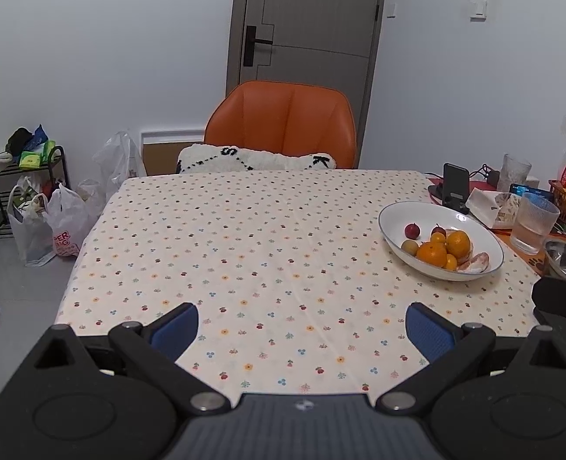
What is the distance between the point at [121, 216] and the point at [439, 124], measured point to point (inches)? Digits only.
52.9

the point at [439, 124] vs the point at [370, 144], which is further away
point at [370, 144]

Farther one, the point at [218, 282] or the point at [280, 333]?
point at [218, 282]

